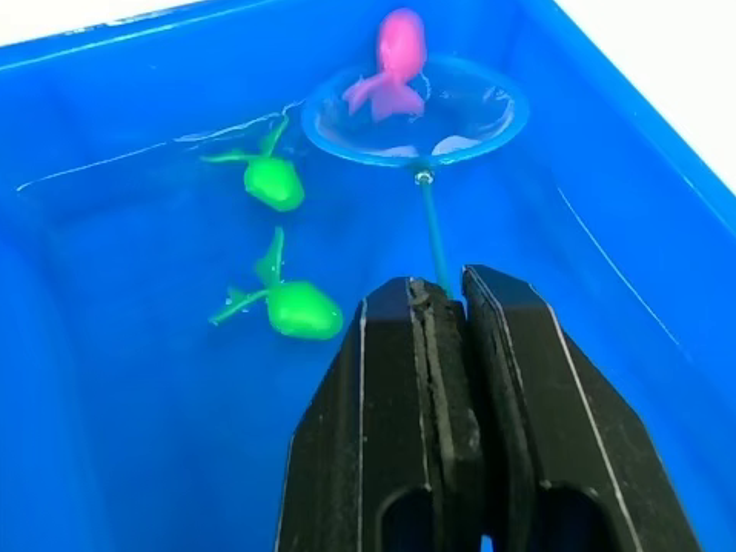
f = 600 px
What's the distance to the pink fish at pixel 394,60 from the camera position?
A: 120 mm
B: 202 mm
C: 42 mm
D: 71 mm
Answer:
B
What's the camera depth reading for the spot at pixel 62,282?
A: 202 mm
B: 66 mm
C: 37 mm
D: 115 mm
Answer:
A
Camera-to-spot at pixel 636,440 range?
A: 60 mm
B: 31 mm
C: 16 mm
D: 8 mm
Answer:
A
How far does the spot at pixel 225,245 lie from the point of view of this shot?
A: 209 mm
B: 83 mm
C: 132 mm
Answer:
A
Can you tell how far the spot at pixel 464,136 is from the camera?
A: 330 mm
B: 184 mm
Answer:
B
